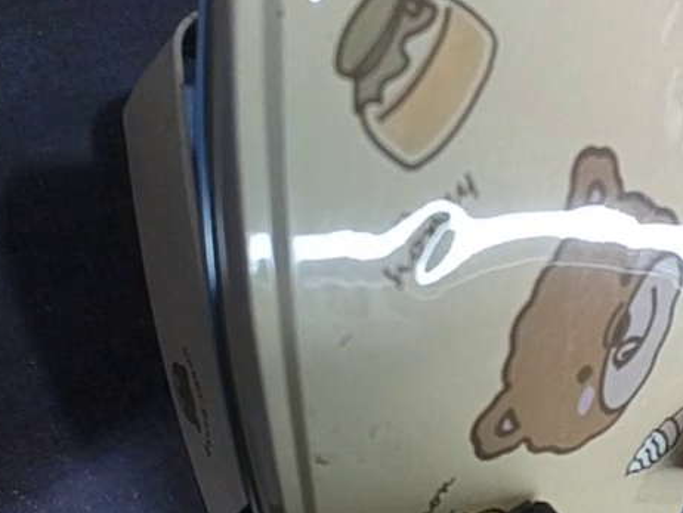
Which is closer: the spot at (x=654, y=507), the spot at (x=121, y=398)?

Should be the spot at (x=654, y=507).

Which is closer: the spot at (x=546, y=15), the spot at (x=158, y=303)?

Should be the spot at (x=546, y=15).

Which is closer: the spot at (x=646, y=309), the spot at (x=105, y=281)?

Should be the spot at (x=646, y=309).

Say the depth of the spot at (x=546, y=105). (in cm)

6.4 cm.

